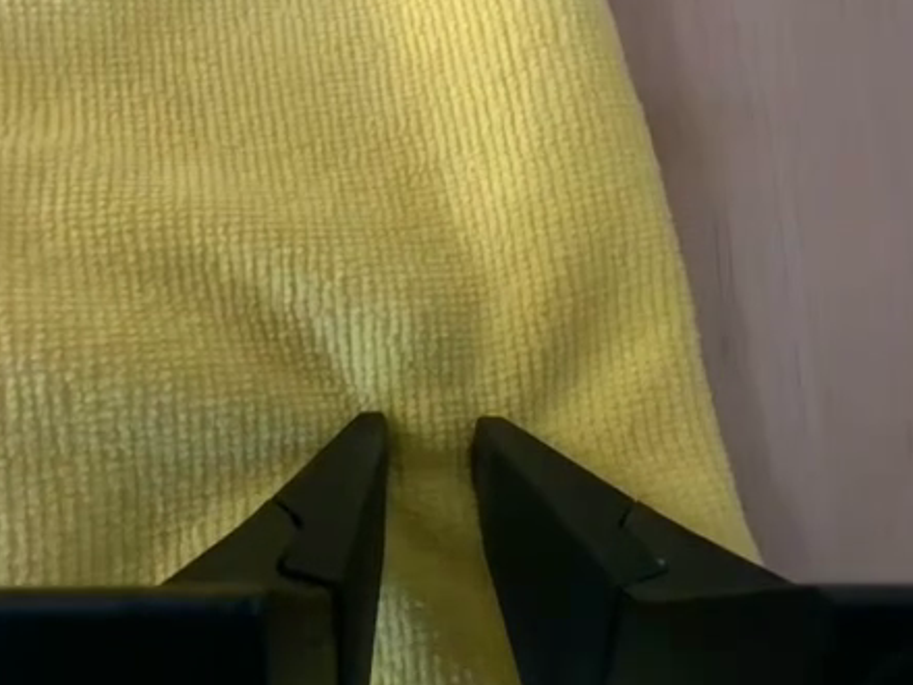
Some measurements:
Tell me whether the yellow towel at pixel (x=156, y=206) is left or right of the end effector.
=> Left, judging by the image.
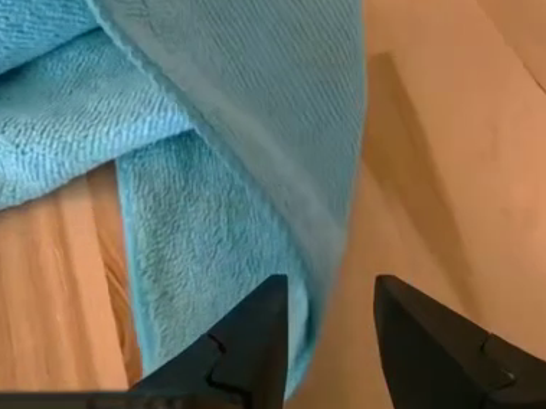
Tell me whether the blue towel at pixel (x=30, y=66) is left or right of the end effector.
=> Left, judging by the image.
